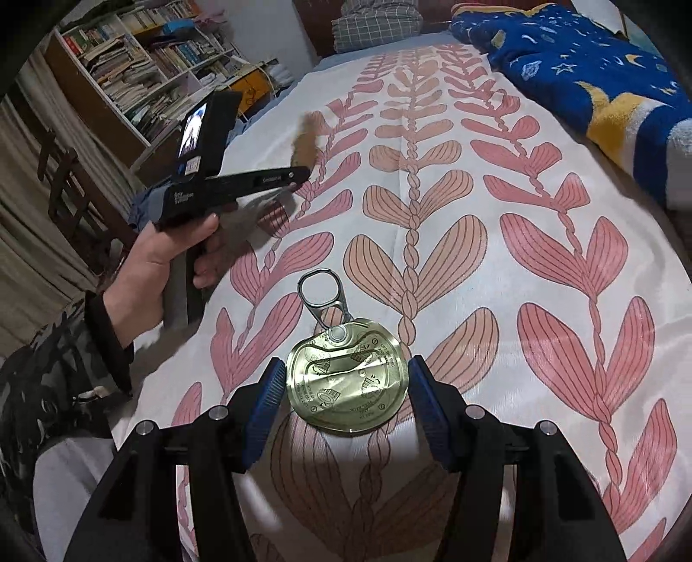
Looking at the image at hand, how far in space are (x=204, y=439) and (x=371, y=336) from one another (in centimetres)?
8.6

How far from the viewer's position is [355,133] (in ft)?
1.03

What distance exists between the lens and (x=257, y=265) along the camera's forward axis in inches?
8.70

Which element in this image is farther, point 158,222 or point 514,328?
point 158,222

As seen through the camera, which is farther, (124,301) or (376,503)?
(124,301)

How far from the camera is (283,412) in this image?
12.4 centimetres

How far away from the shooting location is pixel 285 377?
119mm

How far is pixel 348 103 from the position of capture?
1.215 feet

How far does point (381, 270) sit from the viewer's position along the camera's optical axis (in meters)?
0.18

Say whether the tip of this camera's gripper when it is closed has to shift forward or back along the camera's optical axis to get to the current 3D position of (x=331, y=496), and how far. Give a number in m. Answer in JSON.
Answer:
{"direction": "back", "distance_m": 0.034}

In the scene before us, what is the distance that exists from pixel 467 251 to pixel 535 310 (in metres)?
0.06

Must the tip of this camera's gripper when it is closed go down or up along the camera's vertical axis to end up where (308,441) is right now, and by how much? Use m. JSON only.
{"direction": "down", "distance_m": 0.034}

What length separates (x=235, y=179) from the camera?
181 millimetres

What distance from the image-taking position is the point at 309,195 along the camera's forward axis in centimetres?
26.7

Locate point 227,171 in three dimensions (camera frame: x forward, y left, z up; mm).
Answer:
(406, 212, 224)

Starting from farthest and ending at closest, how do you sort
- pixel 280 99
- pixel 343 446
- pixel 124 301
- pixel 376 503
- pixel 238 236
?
pixel 280 99 → pixel 238 236 → pixel 124 301 → pixel 343 446 → pixel 376 503

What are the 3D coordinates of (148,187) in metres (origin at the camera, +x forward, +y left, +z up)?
(1.052, 1.065, 0.587)

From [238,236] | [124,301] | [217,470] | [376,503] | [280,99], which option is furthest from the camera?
[280,99]

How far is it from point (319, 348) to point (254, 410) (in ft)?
0.16

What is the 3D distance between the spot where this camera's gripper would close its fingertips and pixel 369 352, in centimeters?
1.7

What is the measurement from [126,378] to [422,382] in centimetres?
26.8

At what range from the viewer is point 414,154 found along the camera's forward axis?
241 mm

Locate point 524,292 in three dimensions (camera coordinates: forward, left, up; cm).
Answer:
(12.7, -10.1, 0.2)

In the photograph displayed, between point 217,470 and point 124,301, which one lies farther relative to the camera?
point 124,301

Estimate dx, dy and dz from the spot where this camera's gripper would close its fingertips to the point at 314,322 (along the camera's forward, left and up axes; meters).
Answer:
(0.031, 0.020, 0.020)

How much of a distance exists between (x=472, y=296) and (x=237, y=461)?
13.9 cm

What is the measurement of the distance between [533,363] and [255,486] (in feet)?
0.49
